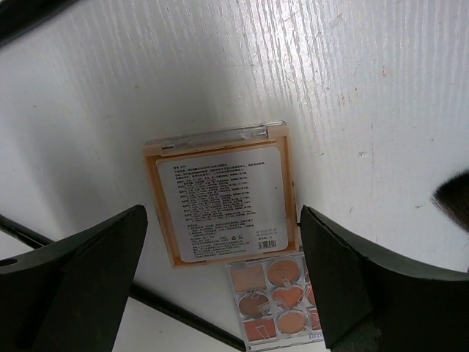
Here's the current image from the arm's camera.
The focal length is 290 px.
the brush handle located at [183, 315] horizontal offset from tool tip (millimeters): left by 27
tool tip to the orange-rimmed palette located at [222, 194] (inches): 0.4
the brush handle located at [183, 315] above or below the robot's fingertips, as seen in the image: below
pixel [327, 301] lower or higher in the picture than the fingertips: lower
